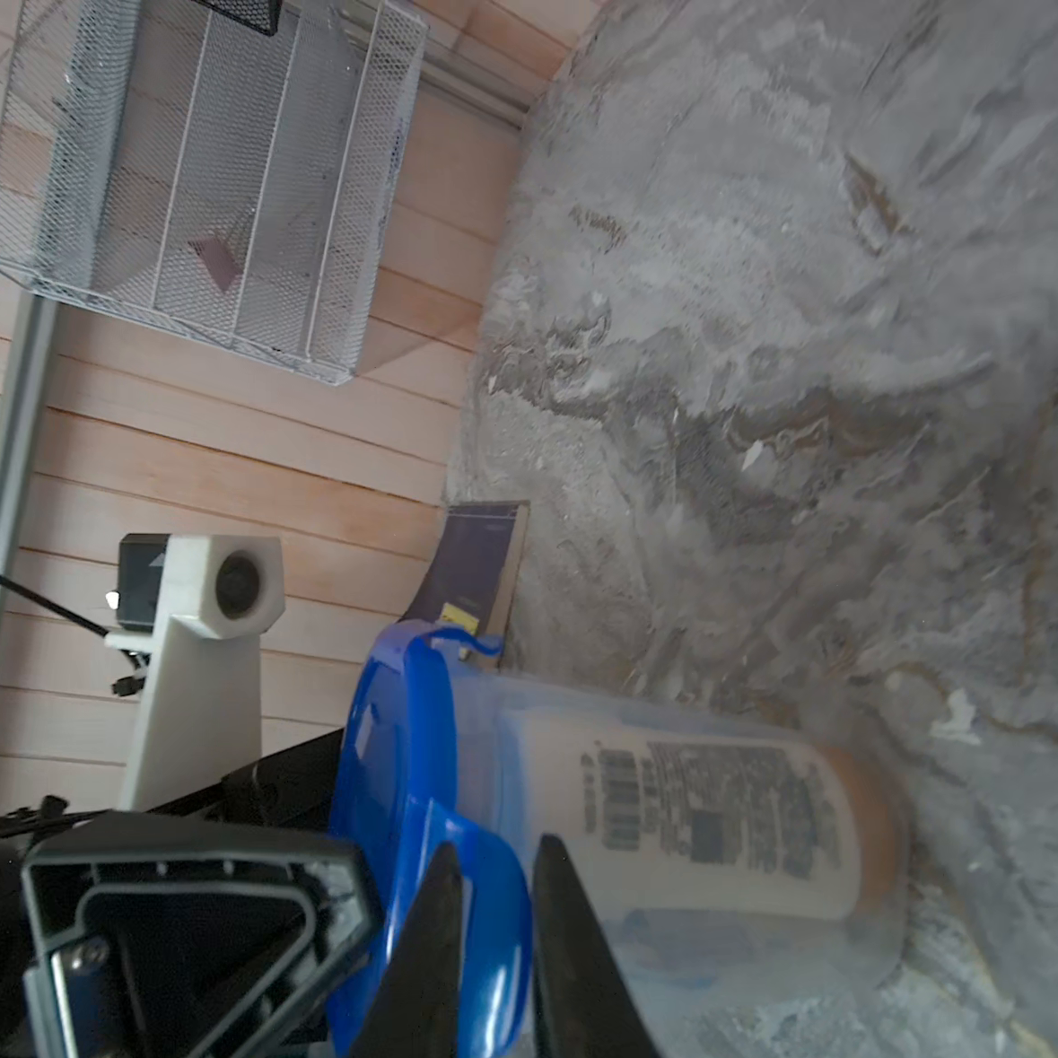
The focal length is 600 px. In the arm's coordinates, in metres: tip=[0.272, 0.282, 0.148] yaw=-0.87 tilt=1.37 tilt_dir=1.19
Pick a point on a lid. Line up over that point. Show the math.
Lid: at (496, 923)
Going straight down, the gripper lands at: (1028, 906)
Error right in the image: about -0.007 m
Error up in the image: about -0.007 m
Image right, in the arm's axes = (cos(yaw), sin(yaw)) = (cos(-0.87), sin(-0.87)) = (0.645, -0.764)
Image up, in the arm's axes = (-sin(yaw), cos(yaw)) = (0.764, 0.645)
Move = error right * image right + error up * image up = -0.007 * (0.645, -0.764) + (-0.007) * (0.764, 0.645) = (-0.010, 0.001) m
Goal = tip + move = (0.272, 0.282) + (-0.010, 0.001) = (0.262, 0.283) m
Length of the move = sqrt((-0.010)^2 + 0.001^2) = 0.010 m
Lined up already (within 0.02 m)? 0.010 < 0.02, so yes
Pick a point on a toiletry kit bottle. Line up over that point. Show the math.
Toiletry kit bottle: at (702, 809)
Going straight down, the gripper lands at: (1028, 906)
Error right in the image: about -0.018 m
Error up in the image: about 0.015 m
Image right, in the arm's axes = (cos(yaw), sin(yaw)) = (cos(-0.87), sin(-0.87)) = (0.645, -0.764)
Image up, in the arm's axes = (-sin(yaw), cos(yaw)) = (0.764, 0.645)
Move = error right * image right + error up * image up = -0.018 * (0.645, -0.764) + 0.015 * (0.764, 0.645) = (0.000, 0.023) m
Goal = tip + move = (0.272, 0.282) + (0.000, 0.023) = (0.272, 0.305) m
Length of the move = sqrt(0.000^2 + 0.023^2) = 0.023 m
Lined up already (within 0.02 m)? 0.023 >= 0.02, so no
